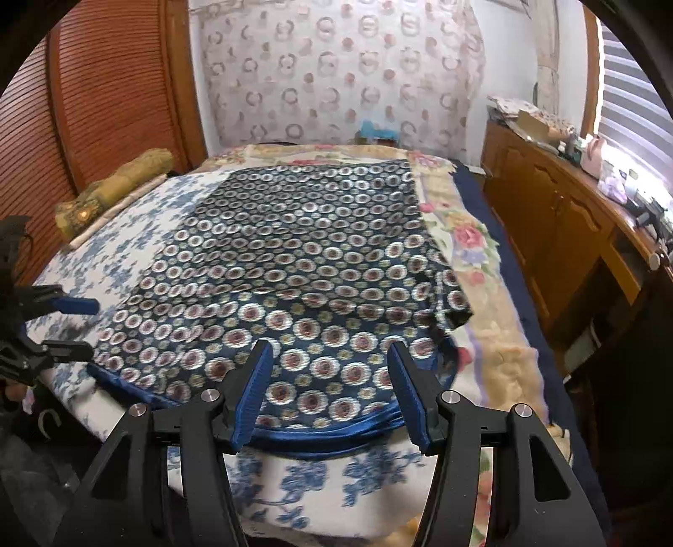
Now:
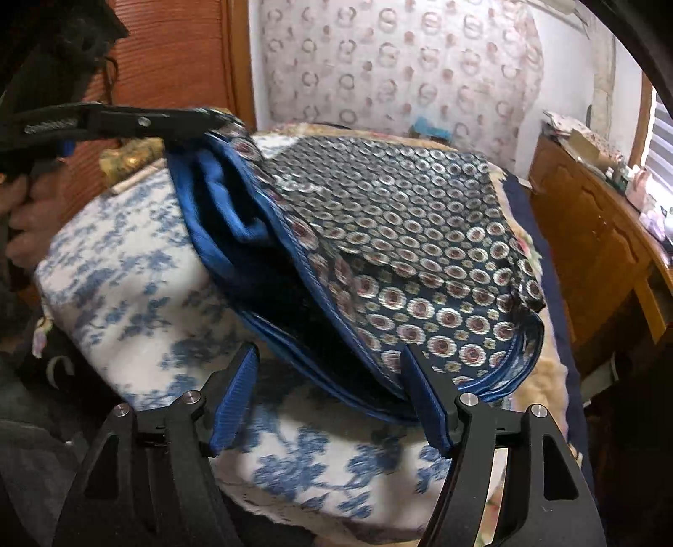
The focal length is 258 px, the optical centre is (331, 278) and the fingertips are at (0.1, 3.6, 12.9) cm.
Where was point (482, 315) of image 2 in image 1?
[398, 335]
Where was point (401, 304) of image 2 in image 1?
[316, 334]
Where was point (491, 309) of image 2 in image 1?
[408, 327]
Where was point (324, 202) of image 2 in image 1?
[248, 241]
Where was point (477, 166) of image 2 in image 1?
[401, 176]
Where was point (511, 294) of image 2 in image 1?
[430, 308]
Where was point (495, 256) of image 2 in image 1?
[414, 271]
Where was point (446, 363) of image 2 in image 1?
[359, 391]
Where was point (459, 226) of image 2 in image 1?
[379, 243]
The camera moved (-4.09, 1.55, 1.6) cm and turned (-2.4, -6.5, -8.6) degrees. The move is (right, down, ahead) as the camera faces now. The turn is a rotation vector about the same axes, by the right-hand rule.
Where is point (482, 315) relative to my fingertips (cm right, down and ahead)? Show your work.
In image 1: (398, 335)
Lens distortion: too large to triangulate
Depth ≈ 14.4 cm
Right of the camera ≈ 9.7 cm
Down from the camera ≈ 2.4 cm
Offset = (right, down, depth) − fingertips = (9.7, 2.4, 14.4) − (0.1, 3.6, 12.9) = (9.6, -1.2, 1.5) cm
Between the fingers? no
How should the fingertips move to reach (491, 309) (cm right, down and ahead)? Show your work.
In image 1: (408, 327)
Lens distortion: too large to triangulate
Depth ≈ 14.6 cm
Right of the camera ≈ 10.6 cm
Down from the camera ≈ 2.1 cm
Offset = (right, down, depth) − fingertips = (10.6, 2.1, 14.6) − (0.1, 3.6, 12.9) = (10.5, -1.5, 1.7) cm
Between the fingers? no
